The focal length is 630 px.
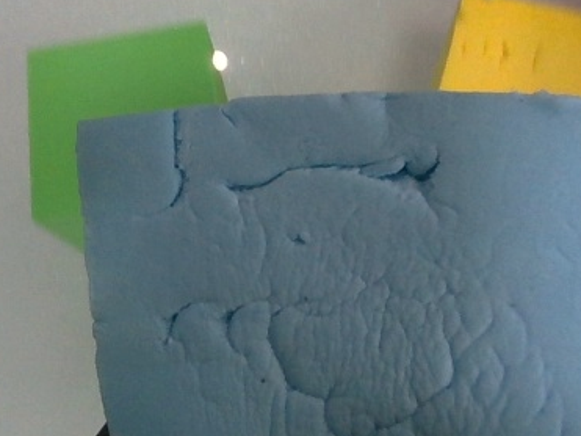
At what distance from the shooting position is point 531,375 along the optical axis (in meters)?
0.065

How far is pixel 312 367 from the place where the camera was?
0.065 meters

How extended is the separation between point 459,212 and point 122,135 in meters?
0.037

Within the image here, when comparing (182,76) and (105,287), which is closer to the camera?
(105,287)

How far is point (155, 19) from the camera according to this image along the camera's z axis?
27.7 centimetres

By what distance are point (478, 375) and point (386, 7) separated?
23.9 centimetres

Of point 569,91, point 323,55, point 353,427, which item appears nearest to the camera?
point 353,427

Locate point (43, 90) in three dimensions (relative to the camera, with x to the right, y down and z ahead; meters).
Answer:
(-0.080, -0.041, 0.195)

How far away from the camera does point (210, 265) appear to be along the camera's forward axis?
0.066m

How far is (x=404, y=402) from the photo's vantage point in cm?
6.5

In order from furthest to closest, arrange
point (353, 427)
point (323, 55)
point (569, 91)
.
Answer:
point (323, 55), point (569, 91), point (353, 427)

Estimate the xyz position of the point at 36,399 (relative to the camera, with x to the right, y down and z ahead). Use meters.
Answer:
(-0.097, 0.069, 0.235)

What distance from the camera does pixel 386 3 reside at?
0.907 ft

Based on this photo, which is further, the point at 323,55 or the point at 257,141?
the point at 323,55

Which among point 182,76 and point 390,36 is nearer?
point 182,76

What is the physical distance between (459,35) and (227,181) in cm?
15.4

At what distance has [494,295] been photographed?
0.065 metres

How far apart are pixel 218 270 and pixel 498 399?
0.031 meters

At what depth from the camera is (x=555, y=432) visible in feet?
0.214

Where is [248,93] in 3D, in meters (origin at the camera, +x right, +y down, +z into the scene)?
(-0.018, -0.053, 0.266)

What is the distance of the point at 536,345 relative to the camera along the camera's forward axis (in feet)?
0.214

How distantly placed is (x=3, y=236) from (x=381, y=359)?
0.227 meters

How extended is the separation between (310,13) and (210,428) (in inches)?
9.44
